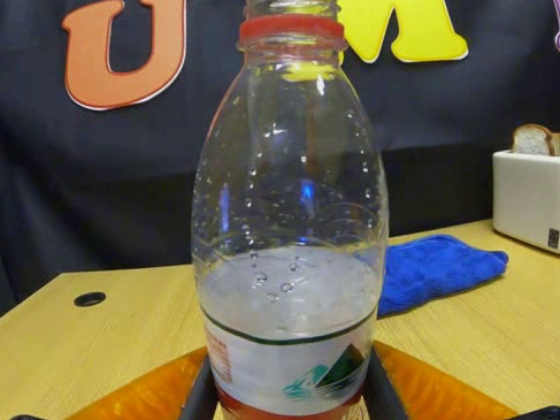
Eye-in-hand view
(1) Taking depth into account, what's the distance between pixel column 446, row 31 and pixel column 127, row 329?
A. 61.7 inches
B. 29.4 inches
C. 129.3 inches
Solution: B. 29.4 inches
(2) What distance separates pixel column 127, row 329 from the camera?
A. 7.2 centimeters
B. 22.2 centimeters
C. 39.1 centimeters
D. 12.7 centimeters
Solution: C. 39.1 centimeters
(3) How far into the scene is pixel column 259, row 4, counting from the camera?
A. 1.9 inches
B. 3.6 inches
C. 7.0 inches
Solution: B. 3.6 inches
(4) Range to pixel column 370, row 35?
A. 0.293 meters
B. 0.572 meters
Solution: B. 0.572 meters
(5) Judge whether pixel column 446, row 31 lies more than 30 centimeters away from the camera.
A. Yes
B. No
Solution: A. Yes
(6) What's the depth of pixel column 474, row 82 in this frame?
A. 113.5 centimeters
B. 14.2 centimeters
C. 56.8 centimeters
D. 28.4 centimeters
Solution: C. 56.8 centimeters
